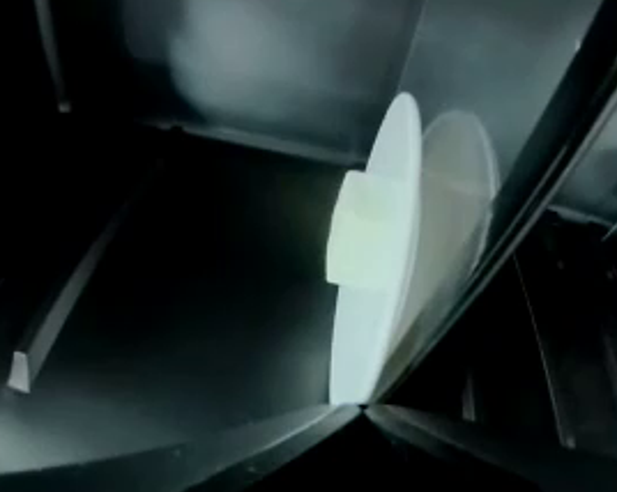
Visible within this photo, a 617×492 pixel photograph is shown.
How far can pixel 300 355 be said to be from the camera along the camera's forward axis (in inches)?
7.99

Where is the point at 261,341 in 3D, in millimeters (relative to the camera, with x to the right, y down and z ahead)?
(-29, 57, 206)

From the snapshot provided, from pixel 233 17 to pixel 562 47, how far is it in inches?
10.13

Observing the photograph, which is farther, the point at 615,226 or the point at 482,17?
the point at 615,226

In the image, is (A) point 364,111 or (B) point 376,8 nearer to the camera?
(B) point 376,8

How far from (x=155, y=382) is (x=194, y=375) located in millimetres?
22

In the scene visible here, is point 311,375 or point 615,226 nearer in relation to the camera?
point 311,375

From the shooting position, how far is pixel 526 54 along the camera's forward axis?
8.37 inches

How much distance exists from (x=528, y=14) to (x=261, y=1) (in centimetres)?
19.7

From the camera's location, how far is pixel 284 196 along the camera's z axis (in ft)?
0.918

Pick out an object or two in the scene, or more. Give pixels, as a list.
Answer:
- plate (397,150)

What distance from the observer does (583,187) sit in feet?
0.976

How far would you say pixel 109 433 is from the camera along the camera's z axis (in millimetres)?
163

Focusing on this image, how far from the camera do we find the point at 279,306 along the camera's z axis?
222mm

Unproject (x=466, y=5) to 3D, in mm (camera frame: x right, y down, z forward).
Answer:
(105, -170, 198)

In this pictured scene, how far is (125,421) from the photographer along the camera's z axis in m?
0.168

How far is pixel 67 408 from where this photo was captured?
16.7cm

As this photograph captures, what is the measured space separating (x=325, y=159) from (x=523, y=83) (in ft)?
0.598
